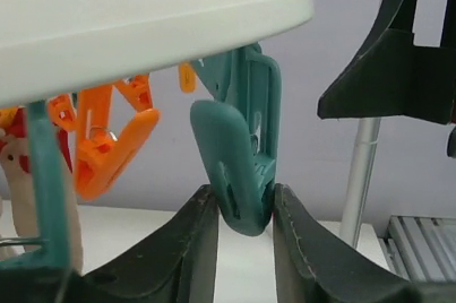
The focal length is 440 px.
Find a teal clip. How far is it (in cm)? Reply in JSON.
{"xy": [233, 127], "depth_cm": 10.7}
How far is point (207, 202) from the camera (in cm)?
12.6
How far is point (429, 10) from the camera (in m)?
0.63
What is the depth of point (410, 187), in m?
0.76
